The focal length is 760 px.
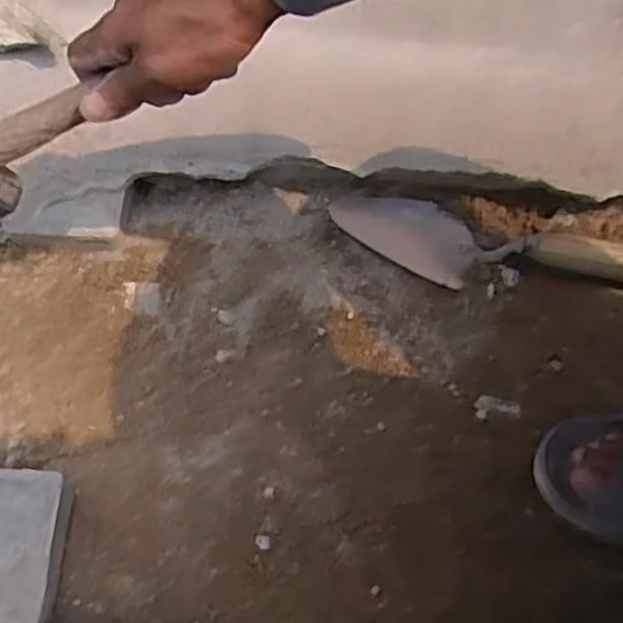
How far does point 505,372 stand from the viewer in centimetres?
68.5

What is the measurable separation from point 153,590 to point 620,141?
580mm

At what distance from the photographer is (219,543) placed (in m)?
0.598

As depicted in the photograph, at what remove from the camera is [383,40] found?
75.7 cm

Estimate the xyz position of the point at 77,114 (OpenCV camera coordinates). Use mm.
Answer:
(-145, -122, 461)

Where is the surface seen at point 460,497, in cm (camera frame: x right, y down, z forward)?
(12.0, 15.0, 62.8)

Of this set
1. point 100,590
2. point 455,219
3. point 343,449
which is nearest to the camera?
point 100,590

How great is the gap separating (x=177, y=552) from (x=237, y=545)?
46mm

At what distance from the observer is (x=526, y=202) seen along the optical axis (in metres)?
0.753

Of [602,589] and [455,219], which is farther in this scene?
[455,219]

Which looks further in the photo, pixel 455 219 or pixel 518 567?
pixel 455 219

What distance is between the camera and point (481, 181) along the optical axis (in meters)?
0.732

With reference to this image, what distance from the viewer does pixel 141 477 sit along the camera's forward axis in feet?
2.011

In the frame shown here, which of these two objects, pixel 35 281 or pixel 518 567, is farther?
pixel 35 281

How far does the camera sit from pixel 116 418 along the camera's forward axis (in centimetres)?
63.0

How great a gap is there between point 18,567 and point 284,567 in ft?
0.641

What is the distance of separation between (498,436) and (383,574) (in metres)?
0.151

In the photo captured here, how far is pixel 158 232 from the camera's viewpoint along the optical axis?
0.711m

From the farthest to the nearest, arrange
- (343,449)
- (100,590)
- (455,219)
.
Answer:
(455,219), (343,449), (100,590)

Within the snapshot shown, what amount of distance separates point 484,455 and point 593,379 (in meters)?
0.129

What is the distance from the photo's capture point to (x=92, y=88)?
0.454m

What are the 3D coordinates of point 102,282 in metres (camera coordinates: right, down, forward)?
(-0.189, -0.026, 0.678)
